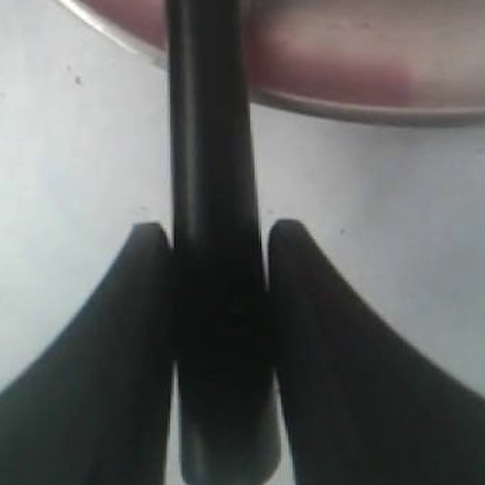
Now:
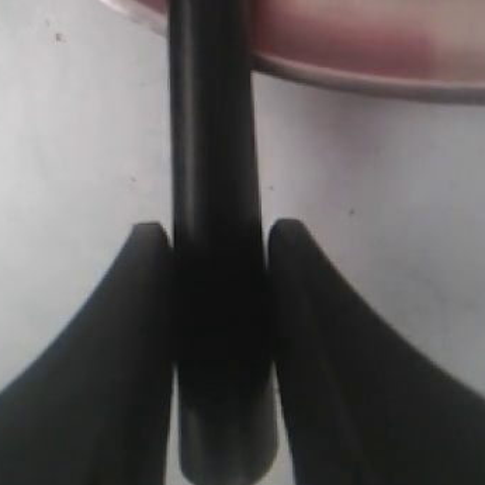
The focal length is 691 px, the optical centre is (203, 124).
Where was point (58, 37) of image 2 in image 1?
[78, 80]
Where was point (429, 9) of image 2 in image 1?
[404, 48]
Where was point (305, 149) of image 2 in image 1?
[301, 176]
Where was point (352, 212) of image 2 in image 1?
[343, 232]
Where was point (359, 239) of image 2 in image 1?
[350, 256]
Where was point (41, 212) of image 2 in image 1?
[58, 242]
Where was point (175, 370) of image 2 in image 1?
on the gripper
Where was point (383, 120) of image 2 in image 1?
[368, 148]
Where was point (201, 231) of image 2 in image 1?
moved
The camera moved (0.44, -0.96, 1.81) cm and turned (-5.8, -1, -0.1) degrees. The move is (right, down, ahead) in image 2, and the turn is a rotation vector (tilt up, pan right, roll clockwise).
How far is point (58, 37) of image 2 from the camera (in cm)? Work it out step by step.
Match in image 1: (78, 80)
Lens distortion: small
Without the rotation = (78, 80) rotated by (5.8, 1, 0.1) degrees = (89, 9)
Disparity in x = 89 - 58 = 31 px
Pixels from centre = 89 - 203 = -114 px
Depth = (focal length · move right - pixels from centre · move ahead) / disparity = (691 · 0.44 - (-114) · 1.81) / 31 = (304.04 - (-206.34)) / 31 = 510.38 / 31 = 16.5 cm
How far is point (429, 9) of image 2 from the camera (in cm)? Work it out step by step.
Match in image 1: (404, 48)
Lens distortion: small
Without the rotation = (404, 48) rotated by (5.8, 1, 0.1) degrees = (421, -24)
Disparity in y = -24 - 9 = -33 px
Pixels from centre = -24 - 124 = -148 px
Depth = (focal length · move down - pixels from centre · move ahead) / disparity = (691 · (-0.96) - (-148) · 1.81) / (-33) = (-663.36 - (-267.88)) / (-33) = -395.48 / (-33) = 12.0 cm
